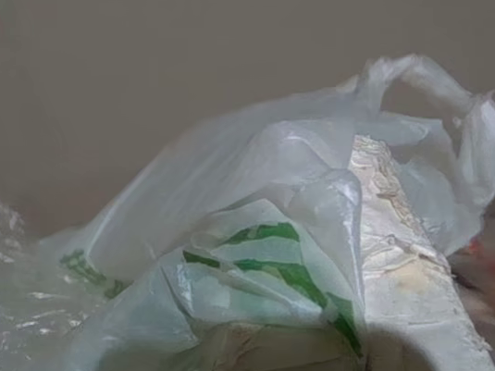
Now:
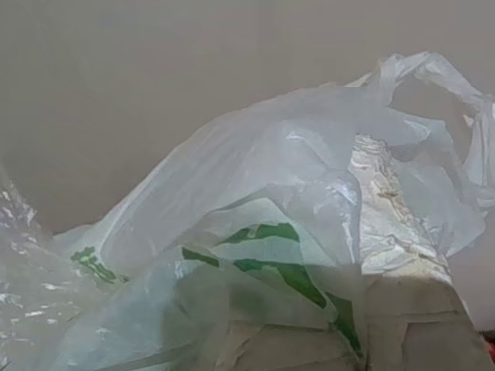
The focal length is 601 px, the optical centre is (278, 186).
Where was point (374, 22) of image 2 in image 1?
[101, 105]
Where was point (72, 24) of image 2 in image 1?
out of view
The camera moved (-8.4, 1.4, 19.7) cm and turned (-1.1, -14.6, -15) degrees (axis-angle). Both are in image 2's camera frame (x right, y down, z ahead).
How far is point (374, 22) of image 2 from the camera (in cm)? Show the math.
In image 1: (101, 105)
Lens distortion: small
With the camera's turn undone = (101, 105) rotated by (1.1, 14.6, 15) degrees = (284, 74)
Parallax in x = 284 - 374 = -90 px
Pixels from centre = 284 - 278 = 6 px
Depth = (focal length * move right - pixels from centre * move ahead) / parallax = (601 * (-8.4) - 6 * 19.7) / (-90) = (-5048.4 - 118.2) / (-90) = -5166.6 / (-90) = 57.4 cm
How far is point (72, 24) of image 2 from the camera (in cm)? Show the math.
In image 1: out of view, so can't triangulate
Depth ~ 57.0 cm
